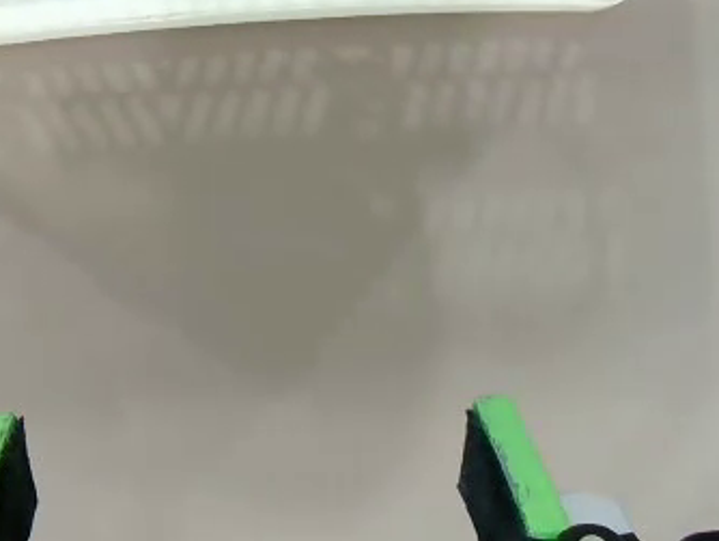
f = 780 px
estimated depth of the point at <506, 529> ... 12 cm
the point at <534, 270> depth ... 31 cm
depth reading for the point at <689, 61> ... 30 cm
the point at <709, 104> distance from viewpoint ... 30 cm
